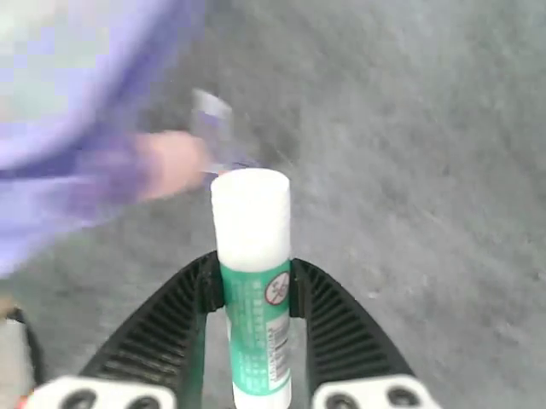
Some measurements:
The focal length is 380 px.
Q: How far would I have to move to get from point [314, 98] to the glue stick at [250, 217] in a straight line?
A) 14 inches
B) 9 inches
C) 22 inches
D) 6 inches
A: D) 6 inches
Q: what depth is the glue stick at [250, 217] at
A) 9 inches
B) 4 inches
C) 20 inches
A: B) 4 inches
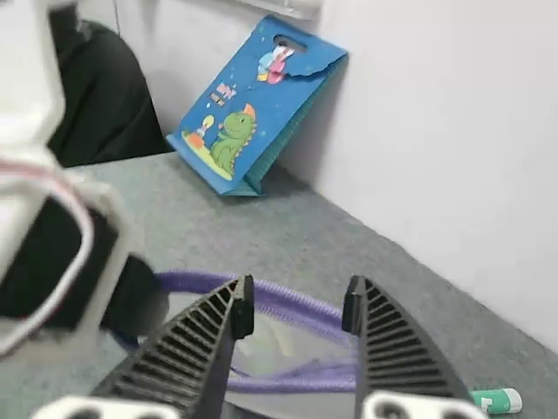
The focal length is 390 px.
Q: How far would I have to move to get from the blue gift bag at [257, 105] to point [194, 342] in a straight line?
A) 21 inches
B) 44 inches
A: A) 21 inches
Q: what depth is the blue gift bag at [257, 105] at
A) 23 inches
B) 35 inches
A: A) 23 inches
